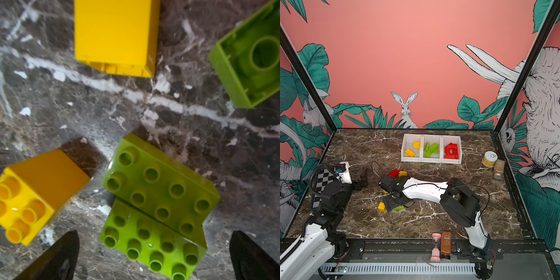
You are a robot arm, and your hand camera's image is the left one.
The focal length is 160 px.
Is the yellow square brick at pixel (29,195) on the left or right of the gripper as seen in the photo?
Left.
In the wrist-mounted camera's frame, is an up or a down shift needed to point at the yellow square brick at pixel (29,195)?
Up.
